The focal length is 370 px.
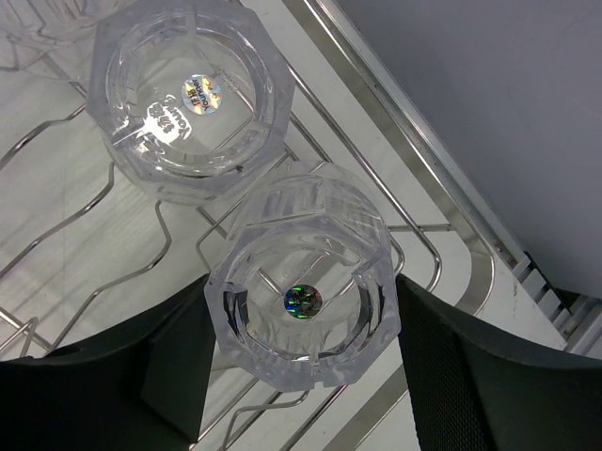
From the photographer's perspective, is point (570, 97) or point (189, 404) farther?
point (570, 97)

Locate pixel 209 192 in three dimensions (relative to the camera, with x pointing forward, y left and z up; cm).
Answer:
(12.5, 3.3, 1.3)

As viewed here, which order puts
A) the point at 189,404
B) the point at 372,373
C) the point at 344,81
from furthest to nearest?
the point at 372,373
the point at 344,81
the point at 189,404

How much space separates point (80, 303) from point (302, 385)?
0.169 meters

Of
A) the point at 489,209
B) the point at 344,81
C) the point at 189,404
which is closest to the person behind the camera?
the point at 189,404

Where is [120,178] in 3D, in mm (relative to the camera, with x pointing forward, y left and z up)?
(219, 112, 32)

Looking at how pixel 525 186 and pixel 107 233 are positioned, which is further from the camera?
pixel 525 186

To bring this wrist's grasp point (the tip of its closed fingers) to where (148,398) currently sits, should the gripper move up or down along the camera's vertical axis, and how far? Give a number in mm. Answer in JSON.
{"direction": "down", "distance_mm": 19}

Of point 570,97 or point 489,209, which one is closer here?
point 570,97

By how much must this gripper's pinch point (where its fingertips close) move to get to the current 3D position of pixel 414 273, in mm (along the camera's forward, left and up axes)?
(140, -84, -15)

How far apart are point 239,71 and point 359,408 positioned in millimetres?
260

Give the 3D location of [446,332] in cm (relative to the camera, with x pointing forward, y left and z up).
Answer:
(9.0, -3.4, -2.5)

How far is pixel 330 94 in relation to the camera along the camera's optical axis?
0.825 ft

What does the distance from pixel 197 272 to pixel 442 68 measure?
0.725 ft

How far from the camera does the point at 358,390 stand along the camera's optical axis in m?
0.286

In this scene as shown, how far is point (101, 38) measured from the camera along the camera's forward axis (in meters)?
0.109

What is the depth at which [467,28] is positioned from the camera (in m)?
0.224

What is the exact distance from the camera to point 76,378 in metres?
0.056

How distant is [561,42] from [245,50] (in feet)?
0.566

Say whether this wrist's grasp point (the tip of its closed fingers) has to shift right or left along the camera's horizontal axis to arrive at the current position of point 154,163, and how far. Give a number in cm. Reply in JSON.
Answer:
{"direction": "left", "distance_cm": 4.7}

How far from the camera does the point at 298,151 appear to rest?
0.246 meters

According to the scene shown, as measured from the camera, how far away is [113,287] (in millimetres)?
225

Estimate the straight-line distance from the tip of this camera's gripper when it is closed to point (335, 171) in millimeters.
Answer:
115

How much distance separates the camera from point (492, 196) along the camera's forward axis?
1.076ft

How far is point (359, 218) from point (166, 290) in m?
0.158

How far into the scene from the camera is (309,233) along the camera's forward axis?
0.114 meters
